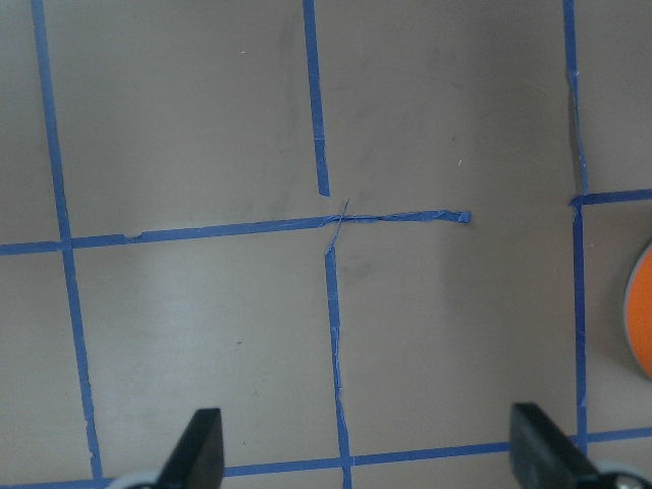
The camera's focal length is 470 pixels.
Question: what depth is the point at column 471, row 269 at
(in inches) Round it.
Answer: Around 18 in

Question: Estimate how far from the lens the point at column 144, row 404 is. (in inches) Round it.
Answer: Around 18 in

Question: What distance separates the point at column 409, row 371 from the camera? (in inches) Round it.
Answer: Around 18 in

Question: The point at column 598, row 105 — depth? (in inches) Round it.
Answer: Around 17 in

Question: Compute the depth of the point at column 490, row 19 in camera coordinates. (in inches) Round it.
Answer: Around 17 in

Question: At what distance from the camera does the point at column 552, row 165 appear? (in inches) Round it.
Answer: Around 18 in

